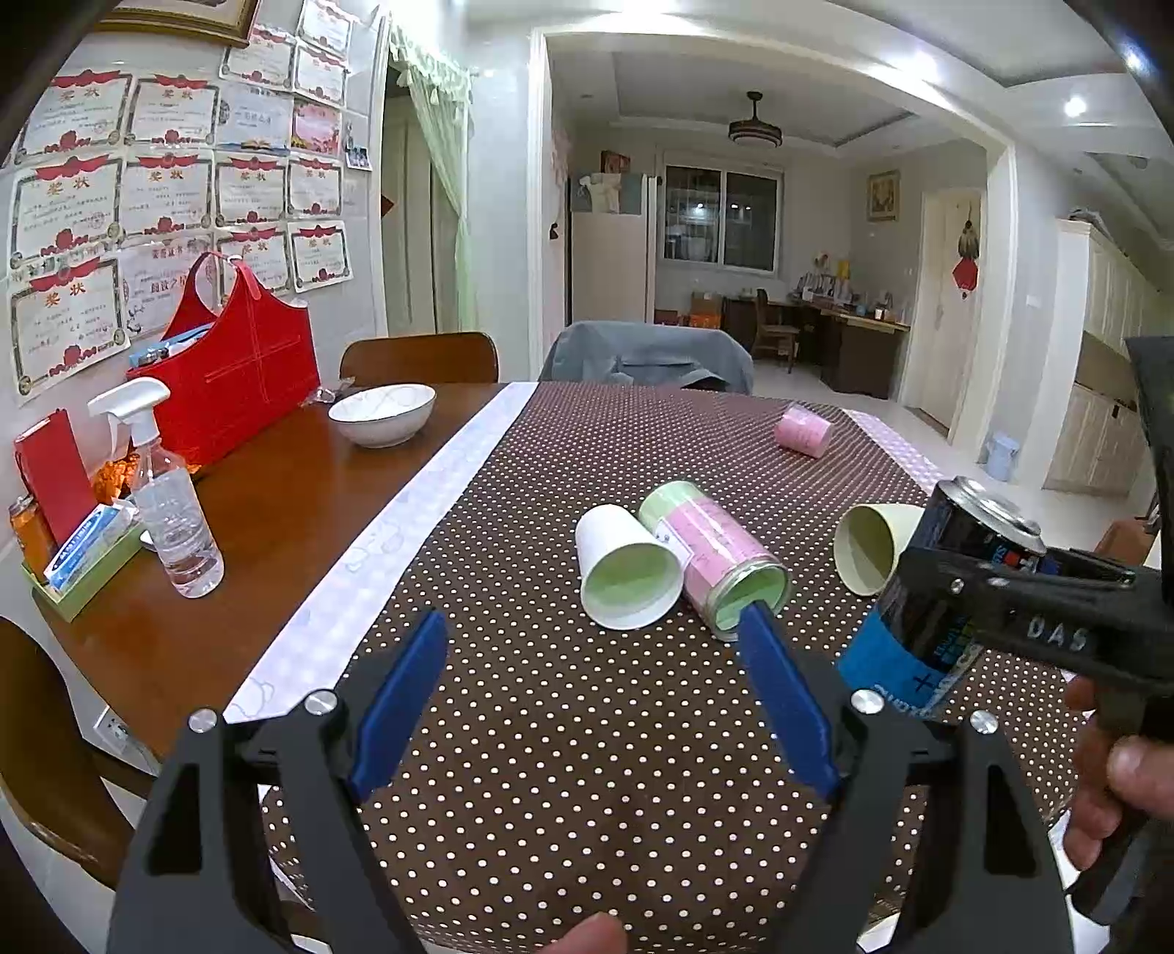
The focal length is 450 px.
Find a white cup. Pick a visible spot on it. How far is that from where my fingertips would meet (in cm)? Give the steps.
Where the fingertips would meet: at (589, 611), depth ≈ 13.1 cm
White cup: at (633, 577), depth ≈ 31.9 cm
Forward = object depth − fingertip depth = 31.9 − 13.1 = 18.8 cm
Right of the fingertips ≈ 3.1 cm
Down from the fingertips ≈ 2.6 cm
Straight-line distance = √(forward² + right² + down²) = √(18.8² + 3.1² + 2.6²) = 19.2 cm
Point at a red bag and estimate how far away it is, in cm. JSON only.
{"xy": [254, 365], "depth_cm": 64.2}
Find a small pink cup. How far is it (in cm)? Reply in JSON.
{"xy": [805, 432], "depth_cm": 56.5}
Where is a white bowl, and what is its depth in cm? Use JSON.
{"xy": [376, 422], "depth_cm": 55.4}
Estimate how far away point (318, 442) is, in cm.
62.5
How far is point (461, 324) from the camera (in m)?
2.222
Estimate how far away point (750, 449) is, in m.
0.600
